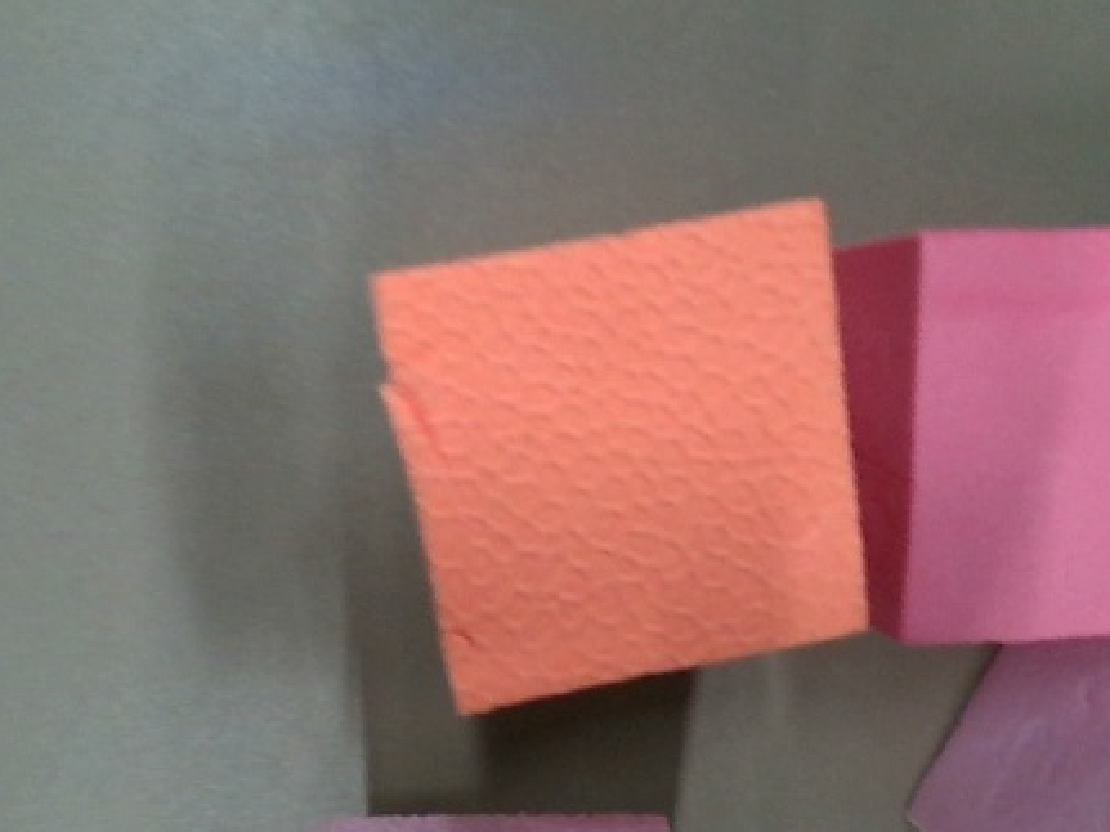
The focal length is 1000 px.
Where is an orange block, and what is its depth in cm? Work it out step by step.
Pixel: (619, 408)
Edge pixels: (414, 495), (846, 420)
Span in pixels = √((846 − 414)² + (495 − 420)²) = 438 px
True span ≈ 5.7 cm
Depth = focal length × true span ÷ span in pixels = 1000 × 5.7 ÷ 438 = 13.0 cm
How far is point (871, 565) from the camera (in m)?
0.149
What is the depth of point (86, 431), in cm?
17.8
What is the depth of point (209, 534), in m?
0.184
